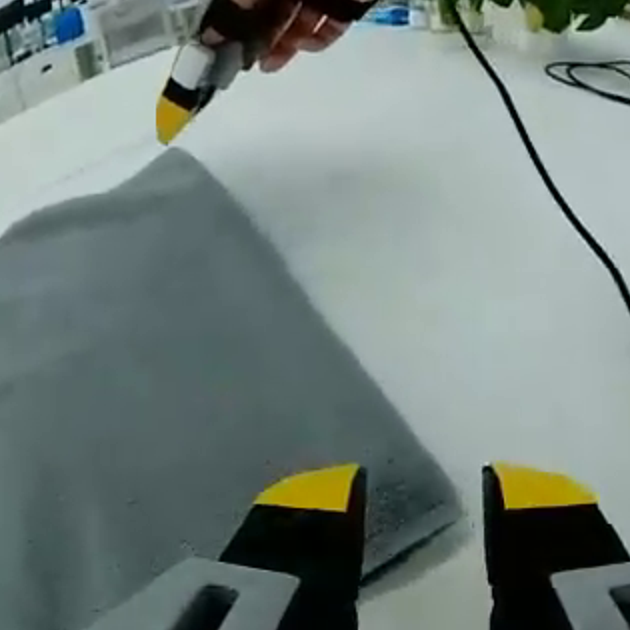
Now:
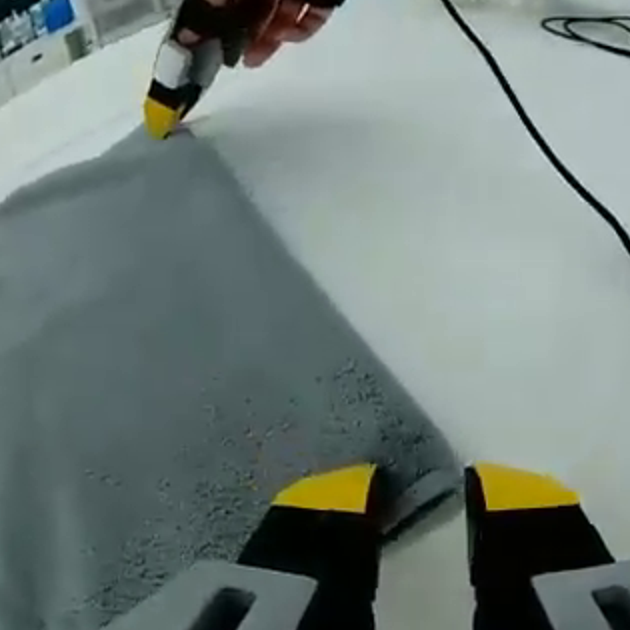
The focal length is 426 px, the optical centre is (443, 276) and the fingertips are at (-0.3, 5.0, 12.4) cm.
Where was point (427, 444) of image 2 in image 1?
[428, 479]
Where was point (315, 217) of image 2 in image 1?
[325, 257]
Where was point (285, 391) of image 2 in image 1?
[293, 427]
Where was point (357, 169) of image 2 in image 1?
[367, 214]
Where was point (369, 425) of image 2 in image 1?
[373, 457]
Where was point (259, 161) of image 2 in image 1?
[270, 201]
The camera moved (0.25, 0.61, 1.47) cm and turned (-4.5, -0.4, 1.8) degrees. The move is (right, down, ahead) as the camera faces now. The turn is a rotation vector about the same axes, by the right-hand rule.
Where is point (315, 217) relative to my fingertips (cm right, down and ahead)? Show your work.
In image 1: (325, 257)
Lens distortion: too large to triangulate
Depth by eye ≈ 21.0 cm
Right of the camera ≈ -6.6 cm
Down from the camera ≈ -3.0 cm
From the fingertips = (right, down, depth) − fingertips = (-6.6, -3.0, 21.0) − (-0.3, 5.0, 12.4) = (-6.3, -8.0, 8.6) cm
Is that point where the fingertips would close? no
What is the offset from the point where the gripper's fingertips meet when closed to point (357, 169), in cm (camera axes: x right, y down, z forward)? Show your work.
In image 1: (367, 214)
Lens distortion: too large to triangulate
Depth by eye ≈ 24.0 cm
Right of the camera ≈ -5.1 cm
Down from the camera ≈ -6.3 cm
From the fingertips = (right, down, depth) − fingertips = (-5.1, -6.3, 24.0) − (-0.3, 5.0, 12.4) = (-4.8, -11.3, 11.6) cm
Is that point where the fingertips would close? no
